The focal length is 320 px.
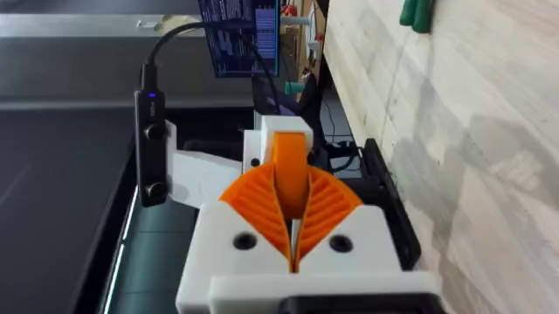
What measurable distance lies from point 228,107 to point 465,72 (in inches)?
116.83

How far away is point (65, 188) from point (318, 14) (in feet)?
8.420

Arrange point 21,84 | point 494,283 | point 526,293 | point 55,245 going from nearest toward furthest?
point 526,293
point 494,283
point 55,245
point 21,84

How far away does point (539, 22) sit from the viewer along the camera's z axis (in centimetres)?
20.8

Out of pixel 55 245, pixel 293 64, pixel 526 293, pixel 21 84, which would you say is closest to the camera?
pixel 526 293

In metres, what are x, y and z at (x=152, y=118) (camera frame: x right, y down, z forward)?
(-0.135, -0.035, 0.330)

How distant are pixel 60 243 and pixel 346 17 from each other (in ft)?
8.981

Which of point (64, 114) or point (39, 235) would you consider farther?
point (64, 114)

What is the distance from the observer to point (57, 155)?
2.889 meters

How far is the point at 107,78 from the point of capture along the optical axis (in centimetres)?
291.1

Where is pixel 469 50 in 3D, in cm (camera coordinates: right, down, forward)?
(16.3, -9.0, 27.9)

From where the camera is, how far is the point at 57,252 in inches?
94.39

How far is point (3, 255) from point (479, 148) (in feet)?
10.093

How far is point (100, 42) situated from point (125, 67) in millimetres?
282

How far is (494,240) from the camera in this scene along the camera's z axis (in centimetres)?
25.1

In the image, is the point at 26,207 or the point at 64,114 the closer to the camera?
the point at 26,207

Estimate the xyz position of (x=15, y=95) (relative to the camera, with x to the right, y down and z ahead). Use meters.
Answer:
(-2.381, -0.506, 2.828)

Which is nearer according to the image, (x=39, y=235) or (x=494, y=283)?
(x=494, y=283)

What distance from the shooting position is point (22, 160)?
2.787 m

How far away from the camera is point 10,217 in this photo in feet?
8.121

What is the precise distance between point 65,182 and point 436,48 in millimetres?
3193

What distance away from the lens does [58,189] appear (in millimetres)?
2703

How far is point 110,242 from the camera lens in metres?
2.770
